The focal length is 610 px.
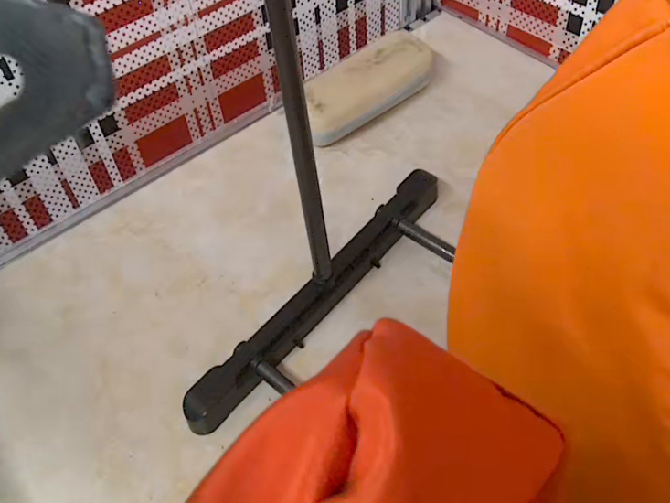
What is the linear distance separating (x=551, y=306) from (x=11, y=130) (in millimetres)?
248

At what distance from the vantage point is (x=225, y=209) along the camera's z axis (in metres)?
0.631

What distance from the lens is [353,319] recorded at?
53.6cm

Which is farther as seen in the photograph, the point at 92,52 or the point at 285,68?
the point at 285,68

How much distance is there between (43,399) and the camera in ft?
1.644

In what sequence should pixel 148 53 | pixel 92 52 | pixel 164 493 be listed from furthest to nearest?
1. pixel 148 53
2. pixel 164 493
3. pixel 92 52

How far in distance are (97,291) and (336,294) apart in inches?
9.03

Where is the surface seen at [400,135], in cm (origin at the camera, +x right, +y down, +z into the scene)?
(7.0, -11.7, 68.3)

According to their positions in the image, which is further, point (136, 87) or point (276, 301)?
point (136, 87)

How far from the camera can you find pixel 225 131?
79.1 cm

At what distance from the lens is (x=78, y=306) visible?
560 mm

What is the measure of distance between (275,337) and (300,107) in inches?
7.34

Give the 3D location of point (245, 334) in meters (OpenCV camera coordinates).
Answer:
(-0.079, 0.068, 0.531)

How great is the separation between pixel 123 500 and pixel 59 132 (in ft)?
1.286

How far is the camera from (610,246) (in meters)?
0.256

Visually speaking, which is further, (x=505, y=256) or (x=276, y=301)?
(x=276, y=301)

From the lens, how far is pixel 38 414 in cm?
49.3

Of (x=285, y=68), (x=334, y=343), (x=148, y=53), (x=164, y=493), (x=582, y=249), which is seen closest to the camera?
(x=582, y=249)

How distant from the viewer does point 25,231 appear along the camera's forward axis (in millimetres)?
677

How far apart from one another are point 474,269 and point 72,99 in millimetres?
265

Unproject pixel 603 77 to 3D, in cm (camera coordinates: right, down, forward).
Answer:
(10.2, -6.2, 24.5)

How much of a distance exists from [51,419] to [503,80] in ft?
1.915

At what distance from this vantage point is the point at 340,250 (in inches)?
22.25
